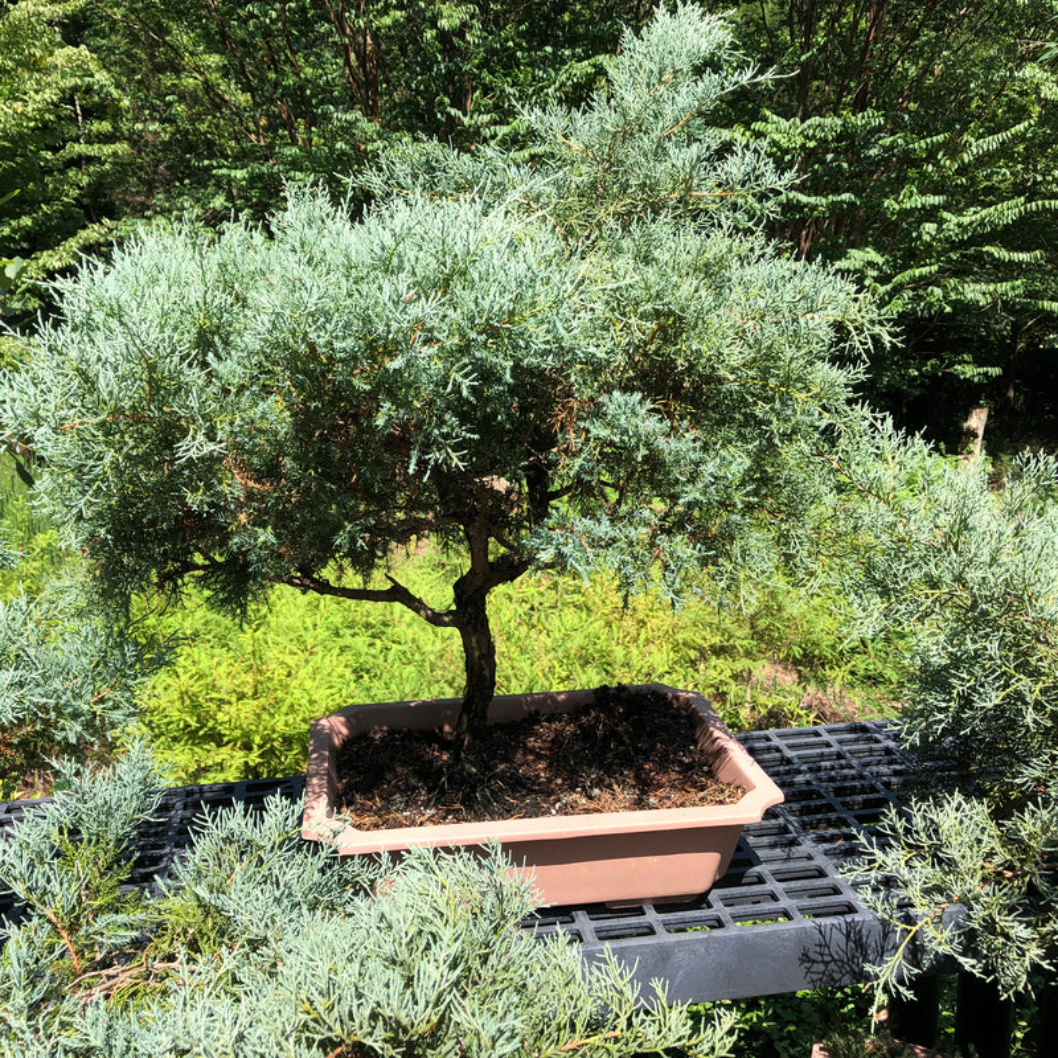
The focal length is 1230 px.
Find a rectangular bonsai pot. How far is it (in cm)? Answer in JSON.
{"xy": [560, 839], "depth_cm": 97.8}
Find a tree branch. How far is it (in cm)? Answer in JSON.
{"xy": [372, 597], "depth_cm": 107.7}
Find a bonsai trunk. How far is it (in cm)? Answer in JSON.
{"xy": [475, 663], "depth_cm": 114.3}
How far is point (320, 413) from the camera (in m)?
0.834
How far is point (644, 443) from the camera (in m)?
0.884
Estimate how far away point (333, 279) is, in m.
0.796
